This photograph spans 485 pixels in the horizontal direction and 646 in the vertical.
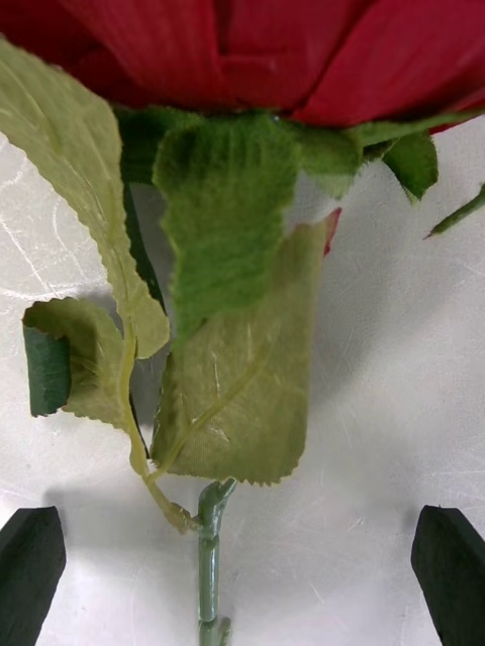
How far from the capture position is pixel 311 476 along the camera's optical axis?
4.07 inches

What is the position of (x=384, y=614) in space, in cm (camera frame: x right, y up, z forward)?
(4.3, -8.7, 11.7)

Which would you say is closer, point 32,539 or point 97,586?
point 32,539

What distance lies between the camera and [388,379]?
0.313 feet

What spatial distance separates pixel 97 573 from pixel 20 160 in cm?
11.0

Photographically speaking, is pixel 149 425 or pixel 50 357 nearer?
pixel 50 357

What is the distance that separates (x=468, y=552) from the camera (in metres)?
0.081

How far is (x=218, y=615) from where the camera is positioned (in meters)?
0.117

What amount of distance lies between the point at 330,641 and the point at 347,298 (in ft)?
0.355

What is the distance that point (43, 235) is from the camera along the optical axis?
0.282 ft

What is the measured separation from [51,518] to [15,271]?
0.064 metres

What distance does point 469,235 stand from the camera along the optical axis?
0.086 metres

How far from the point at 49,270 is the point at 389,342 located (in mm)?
80

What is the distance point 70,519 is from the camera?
4.21 inches

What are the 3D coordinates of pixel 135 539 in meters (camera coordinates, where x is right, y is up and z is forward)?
(-0.029, -0.060, 0.109)

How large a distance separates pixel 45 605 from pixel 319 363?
0.088 metres

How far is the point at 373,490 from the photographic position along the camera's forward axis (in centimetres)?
10.5

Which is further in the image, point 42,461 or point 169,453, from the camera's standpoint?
point 42,461

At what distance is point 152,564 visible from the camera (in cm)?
11.2

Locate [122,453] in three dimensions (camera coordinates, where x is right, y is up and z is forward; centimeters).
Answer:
(-3.0, -3.4, 10.1)

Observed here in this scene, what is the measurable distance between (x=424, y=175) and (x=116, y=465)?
3.91 inches
